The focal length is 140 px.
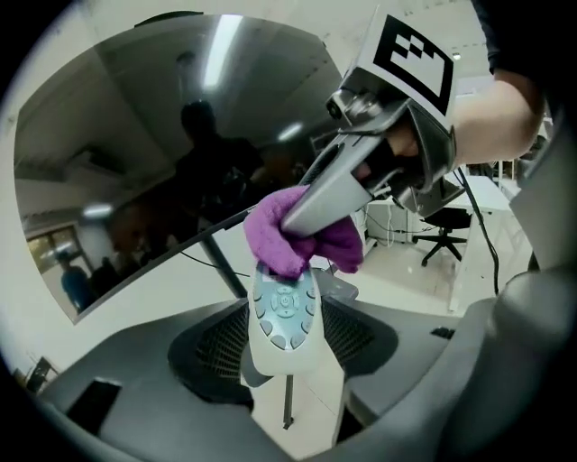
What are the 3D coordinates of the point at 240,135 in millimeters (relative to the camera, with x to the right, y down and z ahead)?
(-105, -209, 262)

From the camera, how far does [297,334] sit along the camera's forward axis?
0.071m

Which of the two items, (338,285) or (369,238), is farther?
(369,238)

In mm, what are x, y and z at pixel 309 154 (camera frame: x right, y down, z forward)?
(66, -216, 364)

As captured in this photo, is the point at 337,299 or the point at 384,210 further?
the point at 384,210

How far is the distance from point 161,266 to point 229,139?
753mm

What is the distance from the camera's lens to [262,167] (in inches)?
11.88

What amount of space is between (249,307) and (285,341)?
0.033 meters

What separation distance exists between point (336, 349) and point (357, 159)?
0.121 m

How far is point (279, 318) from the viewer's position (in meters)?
0.077

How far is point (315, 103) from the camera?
34.5 centimetres

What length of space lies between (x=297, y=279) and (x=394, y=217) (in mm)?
1576

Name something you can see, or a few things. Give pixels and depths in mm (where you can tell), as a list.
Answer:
- remote control (284, 317): 78 mm
- cloth (296, 236)

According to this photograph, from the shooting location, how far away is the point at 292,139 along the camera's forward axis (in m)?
0.329

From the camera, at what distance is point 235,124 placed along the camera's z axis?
0.251 metres

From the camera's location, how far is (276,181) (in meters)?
0.324

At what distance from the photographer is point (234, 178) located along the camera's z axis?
0.274m

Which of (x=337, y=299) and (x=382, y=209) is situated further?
(x=382, y=209)
